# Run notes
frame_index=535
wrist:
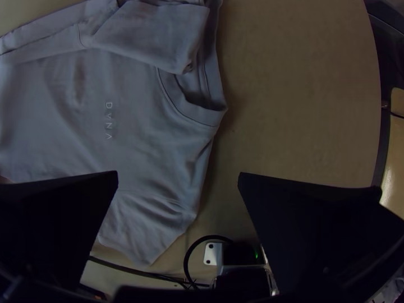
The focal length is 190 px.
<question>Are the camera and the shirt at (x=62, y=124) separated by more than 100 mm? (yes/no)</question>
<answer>yes</answer>
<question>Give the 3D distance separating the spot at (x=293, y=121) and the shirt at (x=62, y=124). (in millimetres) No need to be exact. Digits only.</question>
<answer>364</answer>
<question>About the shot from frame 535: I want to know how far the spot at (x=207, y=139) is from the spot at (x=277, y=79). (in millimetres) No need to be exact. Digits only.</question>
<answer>127</answer>
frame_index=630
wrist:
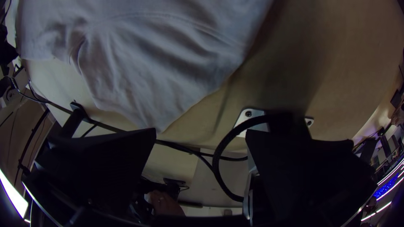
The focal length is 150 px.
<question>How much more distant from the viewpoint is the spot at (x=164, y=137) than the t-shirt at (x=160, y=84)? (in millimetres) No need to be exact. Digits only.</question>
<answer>75</answer>
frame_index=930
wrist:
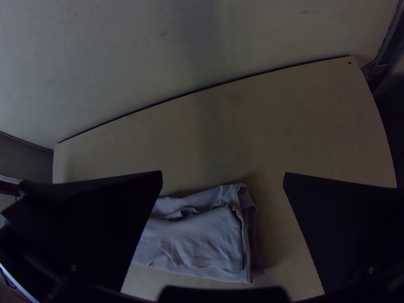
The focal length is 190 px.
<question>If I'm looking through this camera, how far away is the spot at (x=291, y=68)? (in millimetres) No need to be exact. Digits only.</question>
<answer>365</answer>
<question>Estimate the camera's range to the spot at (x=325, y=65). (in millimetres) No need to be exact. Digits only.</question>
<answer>331</answer>
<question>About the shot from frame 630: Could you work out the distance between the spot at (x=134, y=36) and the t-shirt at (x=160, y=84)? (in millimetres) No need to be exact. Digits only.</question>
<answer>54</answer>
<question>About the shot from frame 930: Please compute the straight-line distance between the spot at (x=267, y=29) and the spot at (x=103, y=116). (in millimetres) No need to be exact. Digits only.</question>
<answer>546</answer>
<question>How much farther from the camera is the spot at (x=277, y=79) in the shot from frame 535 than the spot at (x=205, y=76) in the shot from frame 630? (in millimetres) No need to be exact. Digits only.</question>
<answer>103</answer>
